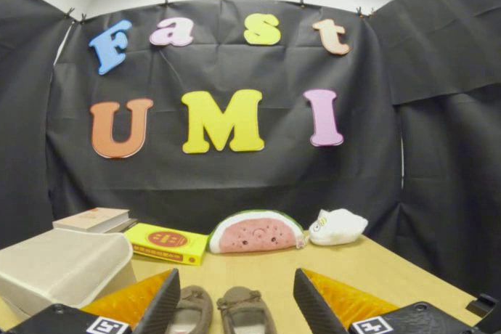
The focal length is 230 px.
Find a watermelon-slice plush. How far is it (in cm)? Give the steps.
Pixel: (252, 231)
Edge pixels: (211, 233), (301, 227)
Span in pixels = sqrt((301 - 211)^2 + (233 - 227)^2) = 90 px
Real span: about 28.3 cm
Depth = focal length * real span / span in pixels = 230 * 28.3 / 90 = 72.3 cm
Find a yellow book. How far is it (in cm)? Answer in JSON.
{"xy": [158, 242], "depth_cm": 63.0}
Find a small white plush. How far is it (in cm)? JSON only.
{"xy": [339, 226], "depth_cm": 66.6}
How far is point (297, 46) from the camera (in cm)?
102.7
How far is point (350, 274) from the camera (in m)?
0.487
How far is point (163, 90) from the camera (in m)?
1.007
